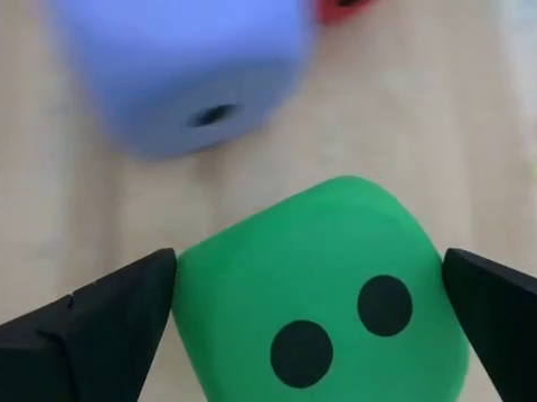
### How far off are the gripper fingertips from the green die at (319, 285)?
1.2 cm

